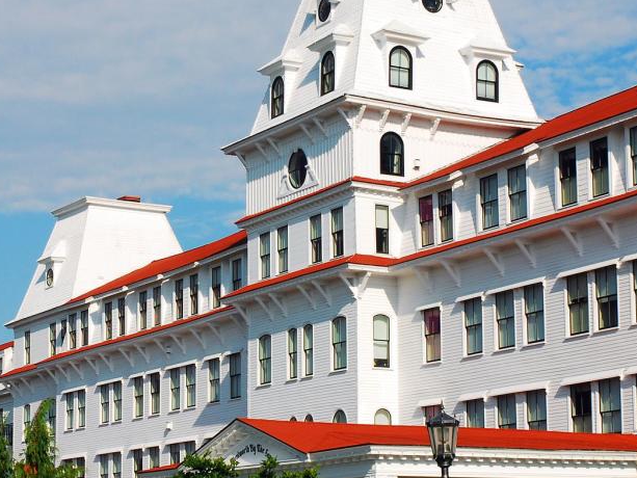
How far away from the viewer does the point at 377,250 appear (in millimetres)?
44894

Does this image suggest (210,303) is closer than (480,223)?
No

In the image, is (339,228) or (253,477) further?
(339,228)

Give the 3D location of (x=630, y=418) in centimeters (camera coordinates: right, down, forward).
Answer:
(762, 438, 3654)

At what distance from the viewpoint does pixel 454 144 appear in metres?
47.3

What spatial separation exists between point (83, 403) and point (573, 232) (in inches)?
1213

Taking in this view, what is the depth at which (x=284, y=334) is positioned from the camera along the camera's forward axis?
47.7m

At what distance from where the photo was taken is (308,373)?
46235 millimetres

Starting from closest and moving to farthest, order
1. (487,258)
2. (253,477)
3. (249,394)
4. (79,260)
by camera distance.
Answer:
1. (253,477)
2. (487,258)
3. (249,394)
4. (79,260)

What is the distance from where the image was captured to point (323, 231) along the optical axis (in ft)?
153

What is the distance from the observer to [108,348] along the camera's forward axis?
60.4 meters

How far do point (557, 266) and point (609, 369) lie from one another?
10.9 feet

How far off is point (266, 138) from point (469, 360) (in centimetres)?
1130

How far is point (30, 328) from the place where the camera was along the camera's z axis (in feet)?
224

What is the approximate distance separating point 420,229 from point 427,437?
1167cm

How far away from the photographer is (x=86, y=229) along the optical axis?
6689cm

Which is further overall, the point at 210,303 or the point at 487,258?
the point at 210,303

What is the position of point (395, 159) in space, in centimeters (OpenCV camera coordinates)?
(235, -242, 4609)

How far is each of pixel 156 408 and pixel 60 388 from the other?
9047 mm

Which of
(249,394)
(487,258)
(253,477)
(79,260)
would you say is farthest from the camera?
(79,260)

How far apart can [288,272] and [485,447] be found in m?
15.7

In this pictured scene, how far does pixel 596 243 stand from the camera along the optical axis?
124 ft

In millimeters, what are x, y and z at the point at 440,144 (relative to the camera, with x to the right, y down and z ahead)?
(3782, -2920, 46940)
